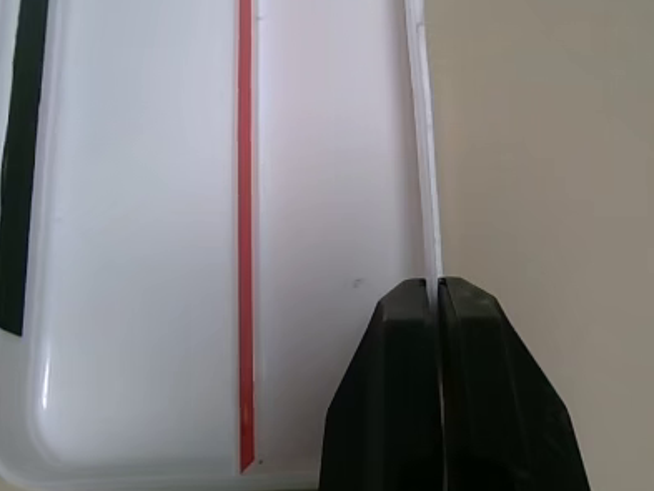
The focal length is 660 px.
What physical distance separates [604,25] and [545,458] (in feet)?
0.38

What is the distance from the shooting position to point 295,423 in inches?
5.41

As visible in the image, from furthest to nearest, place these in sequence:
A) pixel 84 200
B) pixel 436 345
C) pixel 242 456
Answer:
pixel 84 200
pixel 242 456
pixel 436 345

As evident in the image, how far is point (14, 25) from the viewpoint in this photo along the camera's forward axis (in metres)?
0.18

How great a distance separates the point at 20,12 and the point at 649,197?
0.16 meters

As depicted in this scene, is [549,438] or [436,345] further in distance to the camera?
[436,345]

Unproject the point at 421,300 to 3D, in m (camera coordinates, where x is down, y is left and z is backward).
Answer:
(0.010, -0.017, -0.117)

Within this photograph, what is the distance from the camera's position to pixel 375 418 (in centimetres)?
8.8

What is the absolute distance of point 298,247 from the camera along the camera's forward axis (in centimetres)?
15.0

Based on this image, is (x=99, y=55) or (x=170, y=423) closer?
(x=170, y=423)

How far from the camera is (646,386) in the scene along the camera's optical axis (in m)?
0.12

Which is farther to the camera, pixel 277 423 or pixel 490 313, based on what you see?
pixel 277 423

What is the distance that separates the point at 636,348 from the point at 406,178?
0.06m

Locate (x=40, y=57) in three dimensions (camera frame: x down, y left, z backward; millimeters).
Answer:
(-47, 72, -174)

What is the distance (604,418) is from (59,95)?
5.84 inches

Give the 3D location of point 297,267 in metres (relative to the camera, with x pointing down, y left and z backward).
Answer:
(0.005, 0.006, -0.148)

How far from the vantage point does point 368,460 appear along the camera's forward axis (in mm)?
81

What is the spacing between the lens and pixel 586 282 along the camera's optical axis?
132 millimetres

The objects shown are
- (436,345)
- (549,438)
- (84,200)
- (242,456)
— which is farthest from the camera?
(84,200)

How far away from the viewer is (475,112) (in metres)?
0.15

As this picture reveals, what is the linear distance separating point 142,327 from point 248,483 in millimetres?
44

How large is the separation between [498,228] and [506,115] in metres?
0.03

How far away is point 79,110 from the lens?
16.9cm
